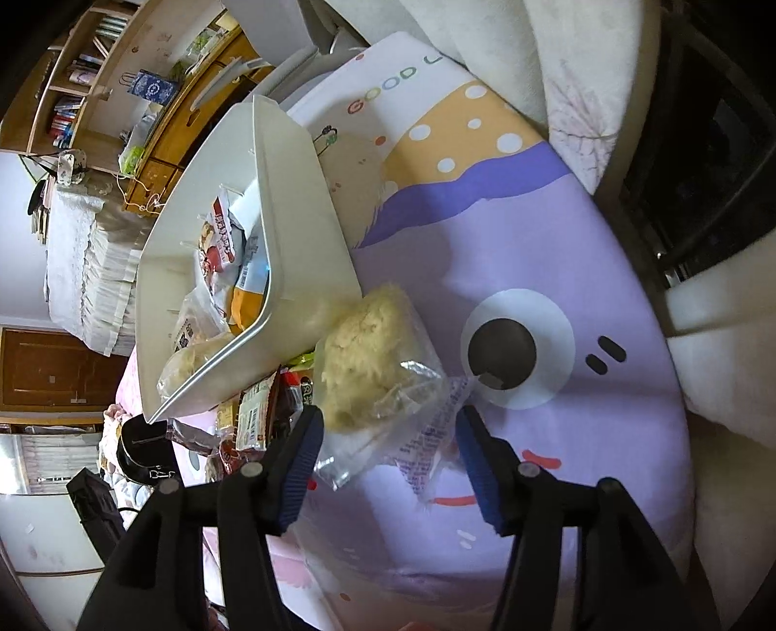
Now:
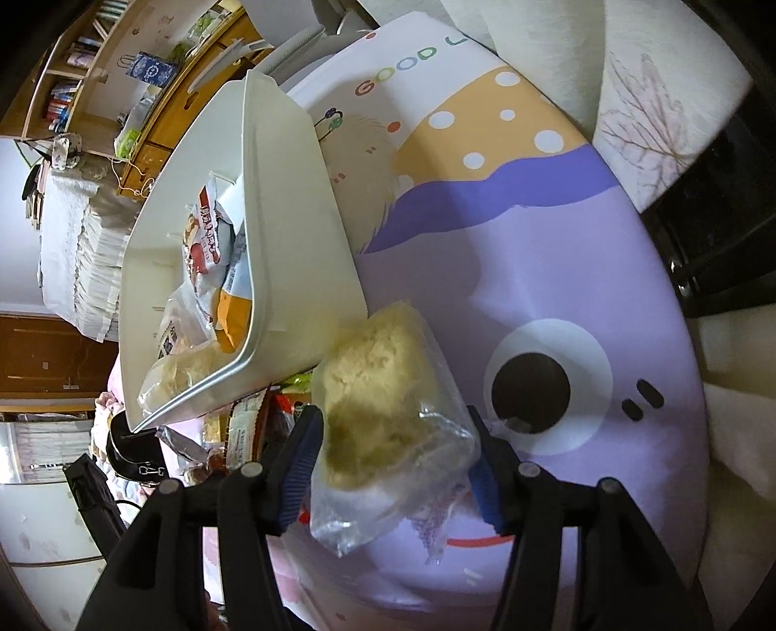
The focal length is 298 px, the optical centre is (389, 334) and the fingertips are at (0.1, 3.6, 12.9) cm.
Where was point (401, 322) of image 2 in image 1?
[388, 297]
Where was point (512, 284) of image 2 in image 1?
[481, 263]
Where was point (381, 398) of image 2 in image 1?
[370, 355]
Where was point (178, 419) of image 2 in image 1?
[191, 411]
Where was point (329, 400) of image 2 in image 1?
[328, 362]
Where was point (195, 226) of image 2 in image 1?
[211, 231]
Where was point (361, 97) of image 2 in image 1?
[353, 115]
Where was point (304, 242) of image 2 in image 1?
[307, 237]
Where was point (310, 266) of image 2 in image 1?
[312, 255]
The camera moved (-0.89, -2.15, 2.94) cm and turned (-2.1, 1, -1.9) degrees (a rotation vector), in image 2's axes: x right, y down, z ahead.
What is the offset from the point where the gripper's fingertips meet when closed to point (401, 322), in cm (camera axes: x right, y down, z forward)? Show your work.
Match in image 1: (388, 297)
Lens distortion: small
Without the rotation = (388, 297) rotated by (2.1, -1, 1.9) degrees = (384, 286)
Shift in y = 286 - 322 = -36 px
Pixels from centre = 286 - 334 = -48 px
Depth = (focal length * move down - pixels from centre * move ahead) / shift = (298 * (-2.15) - (-48) * 2.94) / (-36) = (-640.7 - (-141.12)) / (-36) = -499.58 / (-36) = 13.9 cm
Right of the camera = (x - centre x) * depth / focal length = (401 - 389) * 13.9 / 298 = 0.6 cm
Down from the camera = (y - centre y) * depth / focal length = (322 - 334) * 13.9 / 298 = -0.6 cm
From the fingertips = (right, down, depth) - fingertips = (0.6, -0.6, 13.9) - (0.1, 3.6, 12.9) = (0.5, -4.2, 1.0) cm
Would the fingertips close on that exact spot? no
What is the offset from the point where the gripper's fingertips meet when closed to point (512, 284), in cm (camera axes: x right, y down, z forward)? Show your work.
Match in image 1: (481, 263)
Lens distortion: too large to triangulate
Estimated depth ~ 13.8 cm
Right of the camera ~ 6.1 cm
Down from the camera ~ -2.5 cm
From the fingertips = (right, down, depth) - fingertips = (6.1, -2.5, 13.8) - (0.1, 3.6, 12.9) = (6.0, -6.1, 0.9) cm
Would the fingertips close on that exact spot? no
